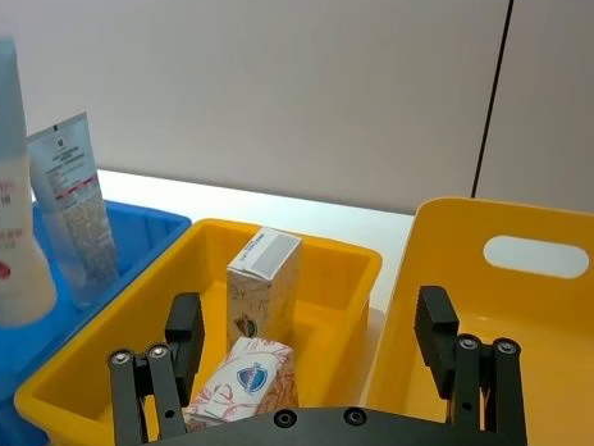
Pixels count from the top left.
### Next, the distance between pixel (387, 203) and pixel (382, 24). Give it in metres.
Estimated: 0.212 metres.

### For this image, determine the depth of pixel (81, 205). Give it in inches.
Looks like 15.7 inches.

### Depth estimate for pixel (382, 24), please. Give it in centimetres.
I'd say 53.3 centimetres.

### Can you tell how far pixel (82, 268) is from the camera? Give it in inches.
I'd say 16.3 inches.

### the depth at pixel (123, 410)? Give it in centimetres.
About 13.8 centimetres.

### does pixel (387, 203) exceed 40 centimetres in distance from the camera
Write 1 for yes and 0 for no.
1

